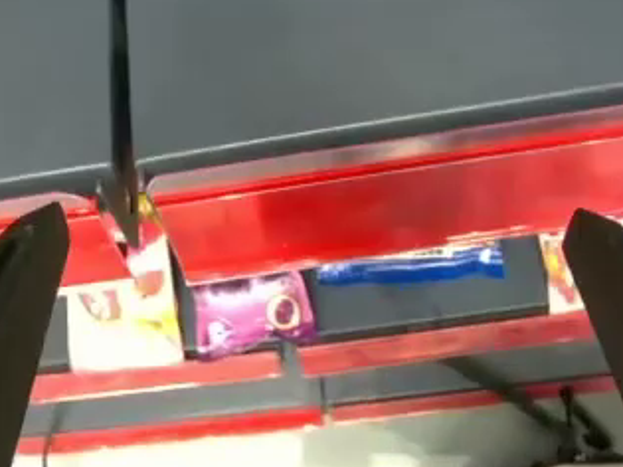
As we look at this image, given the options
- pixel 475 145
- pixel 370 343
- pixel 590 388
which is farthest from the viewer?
pixel 590 388

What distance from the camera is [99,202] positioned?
20.4 cm

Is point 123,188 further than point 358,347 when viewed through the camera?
No

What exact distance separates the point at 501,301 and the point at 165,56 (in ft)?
1.462

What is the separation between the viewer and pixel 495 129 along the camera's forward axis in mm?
195

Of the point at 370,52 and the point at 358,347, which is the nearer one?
the point at 370,52

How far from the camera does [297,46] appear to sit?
0.208 metres

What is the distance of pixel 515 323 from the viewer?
58.4 centimetres

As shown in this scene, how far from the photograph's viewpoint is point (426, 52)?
203 millimetres

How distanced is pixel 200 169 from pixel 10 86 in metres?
0.077

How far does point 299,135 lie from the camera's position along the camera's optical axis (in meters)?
0.199

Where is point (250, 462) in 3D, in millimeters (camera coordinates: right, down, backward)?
(-101, 375, -1041)

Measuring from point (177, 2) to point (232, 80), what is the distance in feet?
0.121

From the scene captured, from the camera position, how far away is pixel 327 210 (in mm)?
208

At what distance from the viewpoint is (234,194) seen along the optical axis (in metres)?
0.202

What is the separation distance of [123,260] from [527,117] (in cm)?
13.8

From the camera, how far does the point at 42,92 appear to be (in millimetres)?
214

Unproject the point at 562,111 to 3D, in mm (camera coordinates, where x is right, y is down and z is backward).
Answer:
(73, -35, -194)

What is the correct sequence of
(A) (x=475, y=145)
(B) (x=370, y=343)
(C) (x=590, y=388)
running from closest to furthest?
(A) (x=475, y=145)
(B) (x=370, y=343)
(C) (x=590, y=388)

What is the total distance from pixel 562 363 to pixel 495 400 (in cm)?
11.4

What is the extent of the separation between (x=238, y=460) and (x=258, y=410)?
0.127 metres

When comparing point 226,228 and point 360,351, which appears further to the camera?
point 360,351

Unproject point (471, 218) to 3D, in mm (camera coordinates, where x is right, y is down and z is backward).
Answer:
(51, -4, -213)
